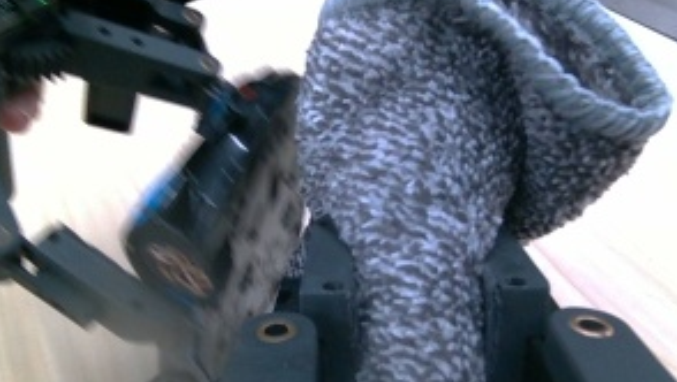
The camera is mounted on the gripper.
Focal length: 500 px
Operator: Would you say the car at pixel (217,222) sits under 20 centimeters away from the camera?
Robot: Yes
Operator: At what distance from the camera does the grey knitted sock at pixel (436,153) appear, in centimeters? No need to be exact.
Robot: 8 centimeters
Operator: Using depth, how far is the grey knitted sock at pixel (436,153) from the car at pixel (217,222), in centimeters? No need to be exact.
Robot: 6 centimeters
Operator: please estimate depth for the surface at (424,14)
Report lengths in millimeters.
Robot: 84 millimeters
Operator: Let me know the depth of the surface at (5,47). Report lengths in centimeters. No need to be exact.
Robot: 15 centimeters
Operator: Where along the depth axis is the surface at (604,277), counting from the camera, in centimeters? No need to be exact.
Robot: 27 centimeters
